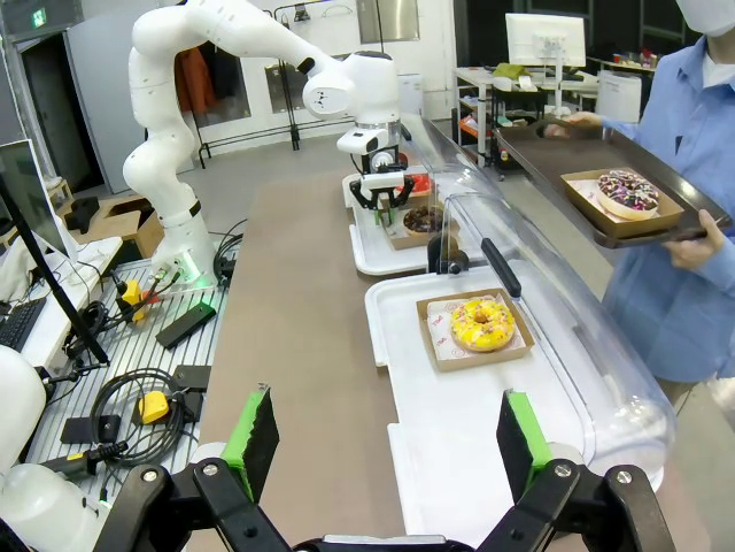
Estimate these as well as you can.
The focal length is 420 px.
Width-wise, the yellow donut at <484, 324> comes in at 0.092 m.
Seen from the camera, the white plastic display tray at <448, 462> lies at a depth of 0.448 m.
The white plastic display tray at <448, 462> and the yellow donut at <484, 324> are 0.210 m apart.
